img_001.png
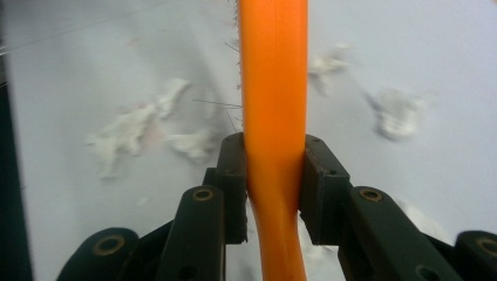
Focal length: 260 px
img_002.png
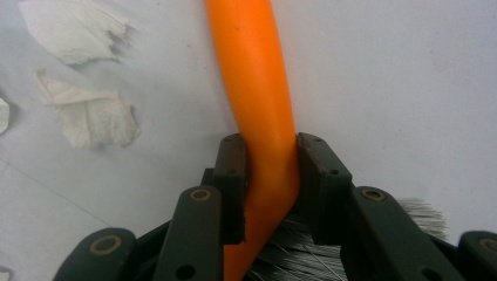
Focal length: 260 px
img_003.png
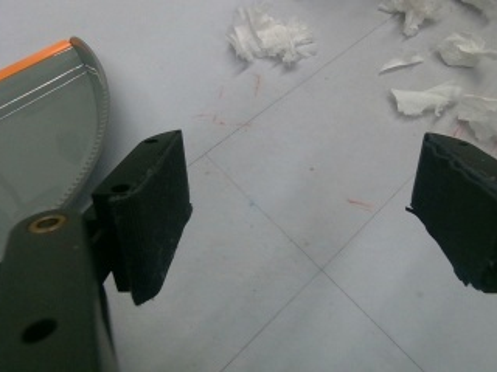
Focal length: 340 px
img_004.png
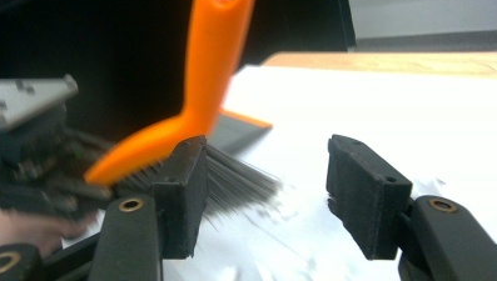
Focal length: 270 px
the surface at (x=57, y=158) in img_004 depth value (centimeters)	20.2
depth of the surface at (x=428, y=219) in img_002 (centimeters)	10.9
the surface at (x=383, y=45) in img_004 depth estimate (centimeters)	152.2
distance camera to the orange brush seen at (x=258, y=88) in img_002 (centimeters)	8.0
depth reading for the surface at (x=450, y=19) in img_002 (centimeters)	10.3
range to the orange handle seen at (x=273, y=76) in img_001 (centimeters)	8.2
